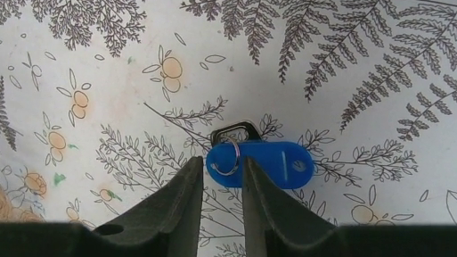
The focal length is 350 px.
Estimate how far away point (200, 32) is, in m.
0.149
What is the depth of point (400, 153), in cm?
13.5
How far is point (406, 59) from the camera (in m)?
0.123
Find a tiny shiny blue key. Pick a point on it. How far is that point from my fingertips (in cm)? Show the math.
Where the fingertips would meet: at (221, 164), depth ≈ 14.9 cm
Tiny shiny blue key: at (287, 161), depth ≈ 14.6 cm
Ahead = object depth - fingertip depth = 14.6 - 14.9 = -0.3 cm
Right of the fingertips ≈ 2.7 cm
Down from the fingertips ≈ -0.1 cm
Total distance = √(ahead² + right² + down²) = √((-0.3)² + 2.7² + (-0.1)²) = 2.7 cm
